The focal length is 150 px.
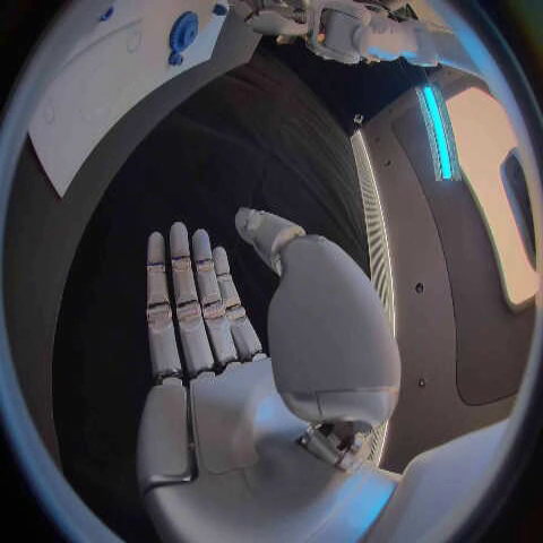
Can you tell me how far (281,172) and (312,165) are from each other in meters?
0.403

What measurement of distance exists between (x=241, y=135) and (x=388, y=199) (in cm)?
165.0

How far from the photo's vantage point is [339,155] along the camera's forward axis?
1.489 meters

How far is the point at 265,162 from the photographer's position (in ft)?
2.650

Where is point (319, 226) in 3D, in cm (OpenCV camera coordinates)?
(34.3, -23.9, 95.5)

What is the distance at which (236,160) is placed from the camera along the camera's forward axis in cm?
70.5

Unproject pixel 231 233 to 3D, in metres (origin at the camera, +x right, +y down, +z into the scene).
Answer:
(-0.153, -0.131, 0.628)

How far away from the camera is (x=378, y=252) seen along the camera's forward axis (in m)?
1.220

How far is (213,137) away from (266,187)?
0.359 meters

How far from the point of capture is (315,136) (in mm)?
1243

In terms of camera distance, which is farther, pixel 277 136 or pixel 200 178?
pixel 277 136

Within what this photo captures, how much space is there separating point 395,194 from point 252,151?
1.621 meters

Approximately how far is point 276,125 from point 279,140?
14.4cm

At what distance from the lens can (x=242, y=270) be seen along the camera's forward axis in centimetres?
62.1

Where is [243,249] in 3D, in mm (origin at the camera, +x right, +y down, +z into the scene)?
(-101, -77, 642)

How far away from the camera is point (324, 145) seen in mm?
1301

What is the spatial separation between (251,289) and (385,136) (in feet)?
8.537

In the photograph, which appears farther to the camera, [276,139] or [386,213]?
[386,213]

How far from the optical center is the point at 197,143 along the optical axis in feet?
1.927

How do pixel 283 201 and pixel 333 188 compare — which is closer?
pixel 283 201

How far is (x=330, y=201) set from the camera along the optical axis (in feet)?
3.647

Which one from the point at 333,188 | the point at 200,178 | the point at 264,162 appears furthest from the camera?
the point at 333,188

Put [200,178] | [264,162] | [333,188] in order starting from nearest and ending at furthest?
1. [200,178]
2. [264,162]
3. [333,188]
